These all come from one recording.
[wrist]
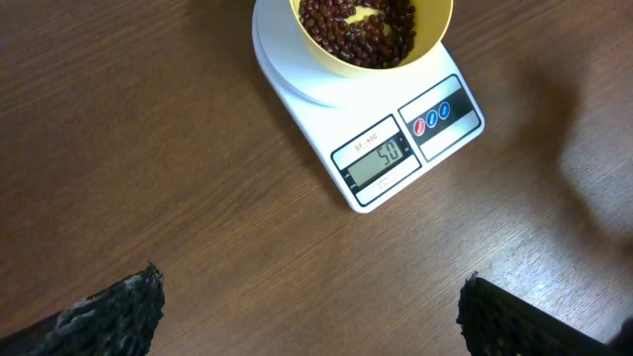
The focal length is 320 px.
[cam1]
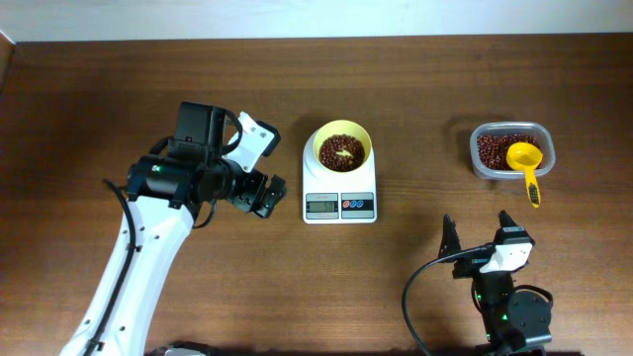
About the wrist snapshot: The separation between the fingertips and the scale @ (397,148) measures 0.212 meters.
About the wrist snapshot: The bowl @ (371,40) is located 0.221 meters from the end effector's fingertips.
